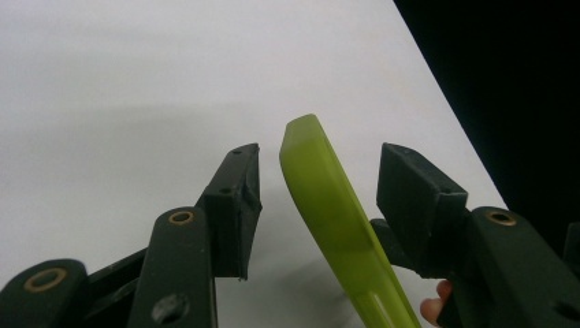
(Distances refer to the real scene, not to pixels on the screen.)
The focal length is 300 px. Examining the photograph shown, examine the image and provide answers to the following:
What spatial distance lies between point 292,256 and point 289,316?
0.04 m

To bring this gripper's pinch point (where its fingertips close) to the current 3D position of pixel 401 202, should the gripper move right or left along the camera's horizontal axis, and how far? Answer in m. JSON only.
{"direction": "right", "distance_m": 0.025}

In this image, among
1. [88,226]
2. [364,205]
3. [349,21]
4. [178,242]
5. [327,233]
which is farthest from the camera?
[349,21]

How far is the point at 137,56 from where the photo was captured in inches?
7.40

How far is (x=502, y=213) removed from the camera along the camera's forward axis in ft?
0.24

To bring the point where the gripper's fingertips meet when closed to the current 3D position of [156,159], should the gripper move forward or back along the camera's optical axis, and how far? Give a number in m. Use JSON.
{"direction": "forward", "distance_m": 0.059}

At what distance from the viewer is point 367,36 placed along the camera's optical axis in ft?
1.26

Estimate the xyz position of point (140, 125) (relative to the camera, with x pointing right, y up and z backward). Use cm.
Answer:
(-8.7, 2.3, -17.2)

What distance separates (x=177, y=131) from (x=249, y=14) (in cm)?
14.6

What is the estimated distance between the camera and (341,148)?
0.27m

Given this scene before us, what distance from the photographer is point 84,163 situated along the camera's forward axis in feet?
0.49

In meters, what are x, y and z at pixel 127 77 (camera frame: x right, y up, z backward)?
(-0.098, 0.053, -0.179)

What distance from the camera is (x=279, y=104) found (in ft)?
0.81

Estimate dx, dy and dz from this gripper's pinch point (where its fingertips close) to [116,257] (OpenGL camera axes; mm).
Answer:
(-93, -43, -29)

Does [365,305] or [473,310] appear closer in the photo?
[473,310]

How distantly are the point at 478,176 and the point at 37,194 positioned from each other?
470 mm

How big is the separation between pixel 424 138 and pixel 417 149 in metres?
0.03

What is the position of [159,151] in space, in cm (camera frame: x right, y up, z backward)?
(-7.6, 0.8, -17.3)

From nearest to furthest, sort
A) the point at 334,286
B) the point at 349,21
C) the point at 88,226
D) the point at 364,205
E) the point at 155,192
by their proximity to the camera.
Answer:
1. the point at 88,226
2. the point at 155,192
3. the point at 334,286
4. the point at 364,205
5. the point at 349,21

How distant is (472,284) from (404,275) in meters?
0.20

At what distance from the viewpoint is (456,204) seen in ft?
0.25

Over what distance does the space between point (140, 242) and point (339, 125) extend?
19.6cm

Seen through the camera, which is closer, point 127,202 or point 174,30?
point 127,202

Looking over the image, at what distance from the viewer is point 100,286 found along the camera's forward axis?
65 mm

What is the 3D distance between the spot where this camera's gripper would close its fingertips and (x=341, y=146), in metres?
0.16

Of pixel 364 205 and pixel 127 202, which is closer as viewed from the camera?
pixel 127 202

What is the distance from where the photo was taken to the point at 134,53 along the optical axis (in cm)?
18.7
